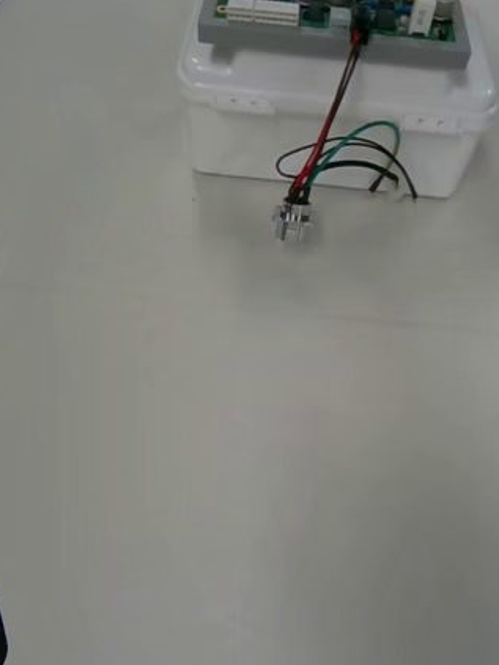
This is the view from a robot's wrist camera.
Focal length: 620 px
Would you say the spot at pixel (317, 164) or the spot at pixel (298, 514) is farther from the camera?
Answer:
spot at pixel (317, 164)
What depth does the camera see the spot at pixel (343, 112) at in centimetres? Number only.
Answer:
45.7
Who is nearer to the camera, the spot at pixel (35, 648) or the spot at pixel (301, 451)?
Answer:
spot at pixel (35, 648)
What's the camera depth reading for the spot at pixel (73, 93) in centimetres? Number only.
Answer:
61.3
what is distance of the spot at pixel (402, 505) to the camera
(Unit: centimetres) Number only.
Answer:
39.3
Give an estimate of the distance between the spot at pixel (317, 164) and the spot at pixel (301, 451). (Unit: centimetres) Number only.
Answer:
21.7
